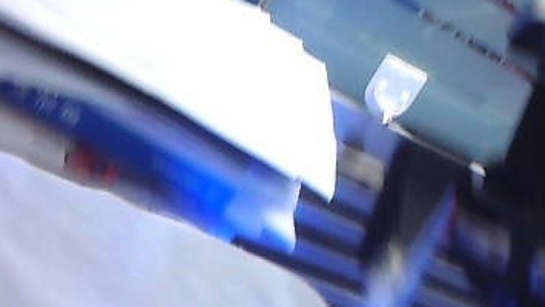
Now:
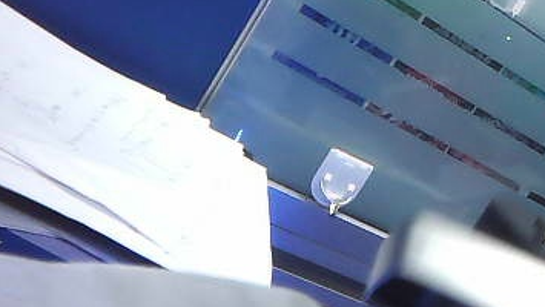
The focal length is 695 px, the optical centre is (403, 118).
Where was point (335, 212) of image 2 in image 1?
[388, 123]
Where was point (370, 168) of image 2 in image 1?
[424, 77]
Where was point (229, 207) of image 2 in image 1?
[293, 98]
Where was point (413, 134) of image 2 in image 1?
[468, 44]
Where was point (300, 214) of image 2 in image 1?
[354, 123]
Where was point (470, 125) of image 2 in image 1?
hidden
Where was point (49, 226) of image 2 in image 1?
[125, 101]
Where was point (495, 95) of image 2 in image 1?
out of view
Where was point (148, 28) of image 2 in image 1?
out of view
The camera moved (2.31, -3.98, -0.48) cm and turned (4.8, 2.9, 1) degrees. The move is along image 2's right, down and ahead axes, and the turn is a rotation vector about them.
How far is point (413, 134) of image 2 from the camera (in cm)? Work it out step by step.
Same point in image 1: (468, 44)
Lens distortion: small
Corrected for the turn = (468, 44) rotated by (-4.8, -2.9, -1) degrees = (432, 102)
Disparity in y = 102 - 134 = -32 px
Pixels from centre = 102 - 118 = -16 px
Depth = (focal length · move down - pixels from centre · move ahead) / disparity = (695 · (-3.98) - (-16) · (-0.48)) / (-32) = (-2766.1 - 7.68) / (-32) = -2773.78 / (-32) = 86.7 cm
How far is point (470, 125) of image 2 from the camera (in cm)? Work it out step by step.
Same point in image 1: hidden, so can't triangulate
Depth ≈ 87.1 cm
